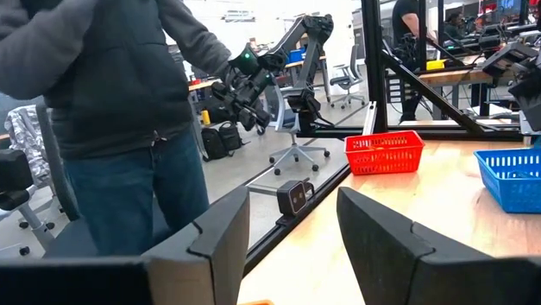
In this image, the depth of the point at (231, 214) is roughly 8.1 centimetres.
Looking at the point at (208, 49) and the dark jacket located at (109, 92), the one further back is the point at (208, 49).
The camera is separated from the point at (309, 238) by 41.0 centimetres.
As the crow flies, the dark jacket located at (109, 92) to the point at (231, 214) is 58.8 centimetres.
Looking through the camera, the point at (25, 287) is about 3.5 centimetres away.
